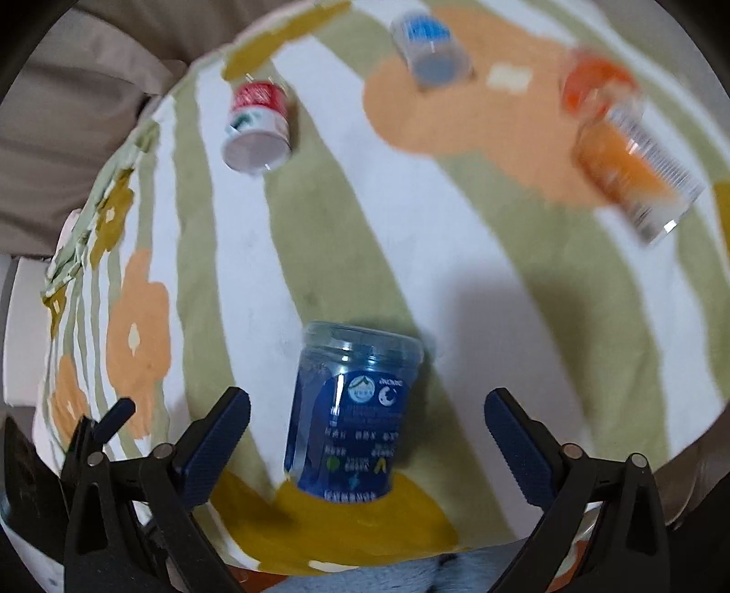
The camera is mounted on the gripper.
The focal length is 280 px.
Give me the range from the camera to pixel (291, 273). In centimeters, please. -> I'd say 18.8 cm.
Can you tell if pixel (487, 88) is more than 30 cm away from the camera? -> no
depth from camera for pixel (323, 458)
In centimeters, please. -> Somewhere near 11.3 cm.
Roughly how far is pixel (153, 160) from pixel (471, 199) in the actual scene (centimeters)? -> The distance is about 55.9 cm.
